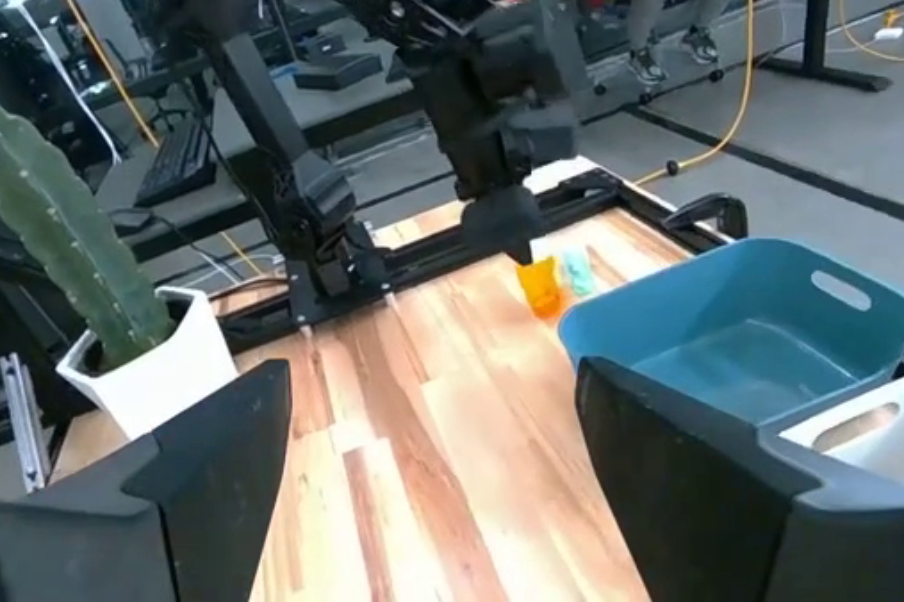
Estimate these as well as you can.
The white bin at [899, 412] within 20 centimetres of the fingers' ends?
No
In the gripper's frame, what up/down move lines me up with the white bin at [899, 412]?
13.2 centimetres down
